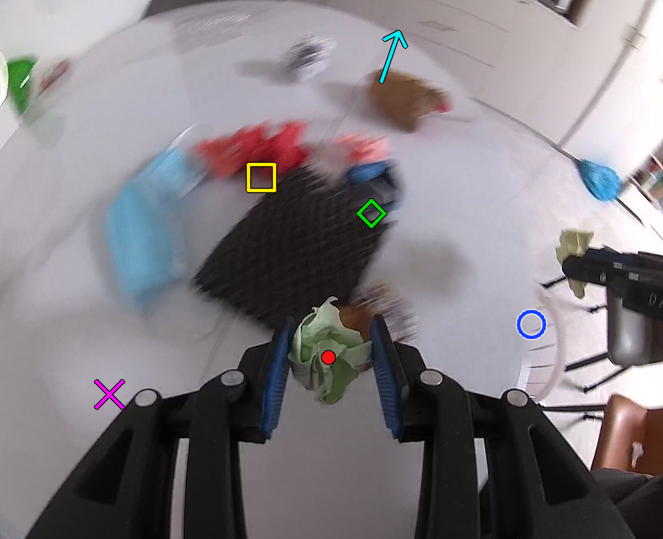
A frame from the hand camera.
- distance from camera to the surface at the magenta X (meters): 0.15
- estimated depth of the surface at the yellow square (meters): 0.24
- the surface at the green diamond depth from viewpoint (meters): 0.22
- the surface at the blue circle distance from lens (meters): 0.21
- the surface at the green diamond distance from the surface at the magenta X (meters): 0.25
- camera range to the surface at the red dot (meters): 0.10
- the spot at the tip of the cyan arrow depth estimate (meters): 1.34
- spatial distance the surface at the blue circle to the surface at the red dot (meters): 0.21
